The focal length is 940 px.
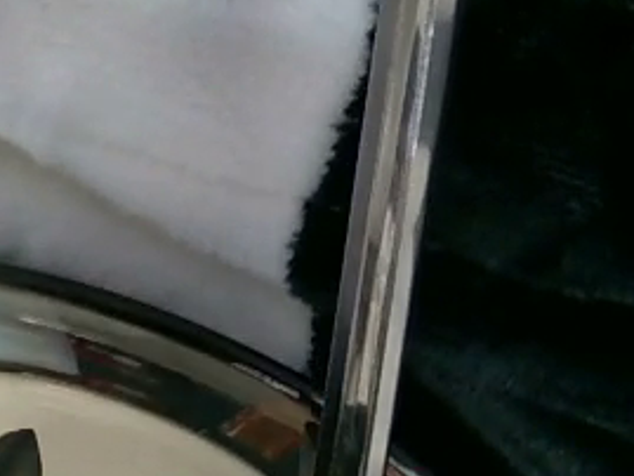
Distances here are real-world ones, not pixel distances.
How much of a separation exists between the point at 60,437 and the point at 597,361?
0.101 metres

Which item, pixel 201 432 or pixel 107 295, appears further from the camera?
pixel 201 432

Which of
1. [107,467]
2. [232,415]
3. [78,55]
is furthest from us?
[107,467]

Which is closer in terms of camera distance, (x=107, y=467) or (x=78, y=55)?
(x=78, y=55)

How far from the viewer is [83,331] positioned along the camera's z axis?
0.496 ft

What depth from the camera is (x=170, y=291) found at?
0.477 ft

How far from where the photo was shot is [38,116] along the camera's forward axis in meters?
0.133

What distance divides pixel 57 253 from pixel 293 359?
0.136 ft

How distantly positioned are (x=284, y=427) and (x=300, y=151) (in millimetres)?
51

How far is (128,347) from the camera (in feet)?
0.502

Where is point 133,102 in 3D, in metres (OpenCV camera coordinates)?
(-0.026, -0.019, 0.130)

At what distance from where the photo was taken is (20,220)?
0.144 metres

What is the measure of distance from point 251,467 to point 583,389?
0.203 ft

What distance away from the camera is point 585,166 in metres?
0.138

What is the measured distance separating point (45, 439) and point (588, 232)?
4.30 inches

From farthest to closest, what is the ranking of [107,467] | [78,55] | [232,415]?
[107,467], [232,415], [78,55]

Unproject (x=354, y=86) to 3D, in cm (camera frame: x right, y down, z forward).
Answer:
(0.5, -2.0, 12.8)

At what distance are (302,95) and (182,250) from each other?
32 mm

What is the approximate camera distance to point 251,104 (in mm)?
129

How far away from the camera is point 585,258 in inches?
5.52

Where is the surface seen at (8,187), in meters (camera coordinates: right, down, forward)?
(-0.049, -0.008, 0.143)

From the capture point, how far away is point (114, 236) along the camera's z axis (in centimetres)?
14.3

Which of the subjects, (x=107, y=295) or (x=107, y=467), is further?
(x=107, y=467)
